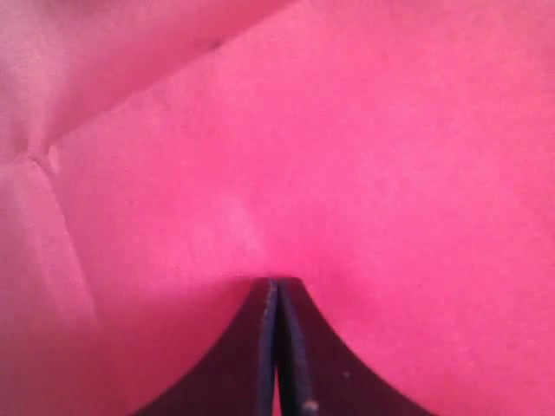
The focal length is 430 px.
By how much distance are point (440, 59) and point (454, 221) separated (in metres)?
0.04

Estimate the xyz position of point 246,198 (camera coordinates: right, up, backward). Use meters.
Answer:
(-0.008, -0.002, -0.118)

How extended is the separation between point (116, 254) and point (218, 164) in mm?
42

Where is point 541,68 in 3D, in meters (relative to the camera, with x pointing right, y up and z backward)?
(0.058, 0.027, -0.095)

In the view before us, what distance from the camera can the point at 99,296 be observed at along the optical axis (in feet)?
0.43

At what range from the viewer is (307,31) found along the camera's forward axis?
4.46 inches

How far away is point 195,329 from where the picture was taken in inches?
4.83

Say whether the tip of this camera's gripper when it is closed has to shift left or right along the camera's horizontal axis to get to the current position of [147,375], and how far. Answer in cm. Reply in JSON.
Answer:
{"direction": "left", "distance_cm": 3.7}

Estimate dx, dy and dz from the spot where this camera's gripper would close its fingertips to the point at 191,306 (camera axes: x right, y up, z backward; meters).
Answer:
(-0.024, -0.001, -0.003)

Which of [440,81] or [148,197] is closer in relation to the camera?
[440,81]

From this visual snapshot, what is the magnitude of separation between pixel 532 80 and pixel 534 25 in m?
0.01

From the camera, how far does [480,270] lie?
10.3 centimetres

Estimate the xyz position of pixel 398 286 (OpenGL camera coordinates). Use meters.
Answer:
(0.031, -0.024, -0.109)

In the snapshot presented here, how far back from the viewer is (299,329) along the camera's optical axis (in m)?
0.09

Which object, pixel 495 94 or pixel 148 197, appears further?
pixel 148 197

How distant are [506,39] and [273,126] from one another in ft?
0.19

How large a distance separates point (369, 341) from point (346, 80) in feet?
0.22

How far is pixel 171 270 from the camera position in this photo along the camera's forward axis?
0.12 meters

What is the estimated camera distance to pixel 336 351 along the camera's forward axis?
0.08 m

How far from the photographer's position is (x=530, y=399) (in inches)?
3.95

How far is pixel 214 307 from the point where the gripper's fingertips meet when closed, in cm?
1.7

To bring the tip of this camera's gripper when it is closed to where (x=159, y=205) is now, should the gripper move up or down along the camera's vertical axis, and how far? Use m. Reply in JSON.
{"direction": "up", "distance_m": 0.028}

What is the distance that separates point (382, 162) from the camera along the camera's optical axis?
10.9 cm

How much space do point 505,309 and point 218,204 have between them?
0.08m
